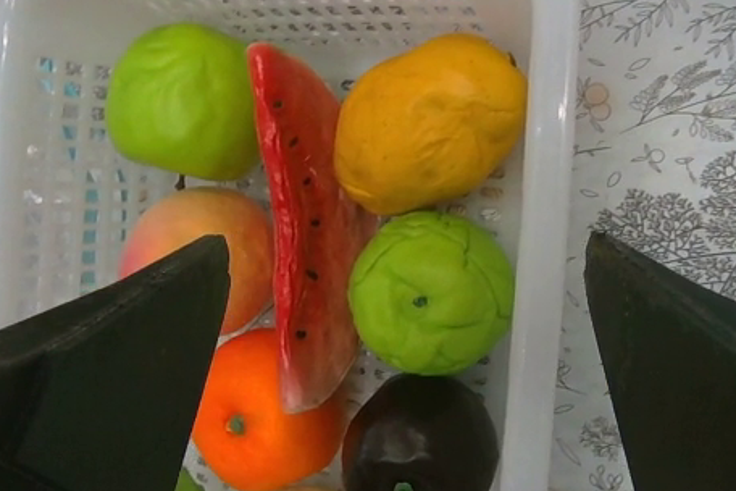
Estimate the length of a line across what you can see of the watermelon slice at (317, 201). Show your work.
True size ≈ 13.9 cm
Endpoints: (304, 65), (337, 388)
Apparent size = √((337 - 304)² + (388 - 65)²) = 325 px
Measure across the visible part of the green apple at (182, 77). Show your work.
True size ≈ 6.8 cm
Endpoints: (182, 23), (182, 173)
Apparent size = 173 - 23 = 150 px
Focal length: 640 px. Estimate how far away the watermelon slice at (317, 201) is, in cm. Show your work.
Depth = focal length × true size / apparent size = 640 × 13.9 / 325 = 27.4 cm
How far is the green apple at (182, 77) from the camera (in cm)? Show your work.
Depth = focal length × true size / apparent size = 640 × 6.8 / 150 = 29.0 cm
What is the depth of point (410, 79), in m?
0.245
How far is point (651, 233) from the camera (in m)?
0.266
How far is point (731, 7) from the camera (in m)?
0.254
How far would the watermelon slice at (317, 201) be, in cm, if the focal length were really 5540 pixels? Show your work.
Depth = focal length × true size / apparent size = 5540 × 13.9 / 325 = 236.9 cm
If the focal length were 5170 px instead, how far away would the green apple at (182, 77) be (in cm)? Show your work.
Depth = focal length × true size / apparent size = 5170 × 6.8 / 150 = 234.4 cm
